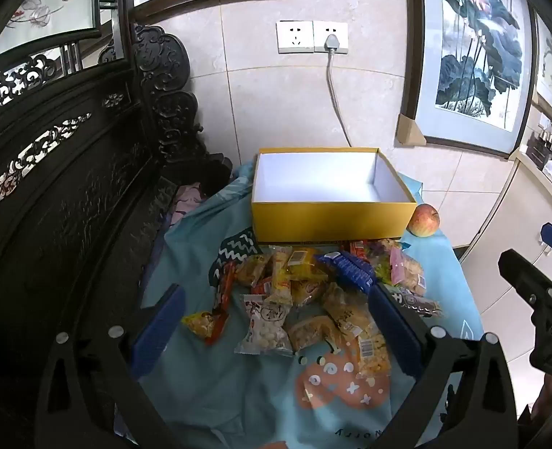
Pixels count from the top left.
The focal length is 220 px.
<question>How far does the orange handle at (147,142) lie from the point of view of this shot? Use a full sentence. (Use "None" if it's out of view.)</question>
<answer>None</answer>
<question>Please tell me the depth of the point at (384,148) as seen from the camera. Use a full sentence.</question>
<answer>In camera coordinates, the point at (384,148) has a depth of 59.5 centimeters.</answer>
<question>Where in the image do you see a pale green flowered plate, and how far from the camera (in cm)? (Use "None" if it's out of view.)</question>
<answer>None</answer>
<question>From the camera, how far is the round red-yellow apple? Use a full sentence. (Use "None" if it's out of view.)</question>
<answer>The round red-yellow apple sits 41.5 centimeters from the camera.</answer>
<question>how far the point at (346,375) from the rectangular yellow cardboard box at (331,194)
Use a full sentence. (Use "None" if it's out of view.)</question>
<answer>Taking depth into account, the point at (346,375) and the rectangular yellow cardboard box at (331,194) are 43.5 centimeters apart.</answer>
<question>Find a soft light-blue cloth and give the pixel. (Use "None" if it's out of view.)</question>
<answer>(211,397)</answer>
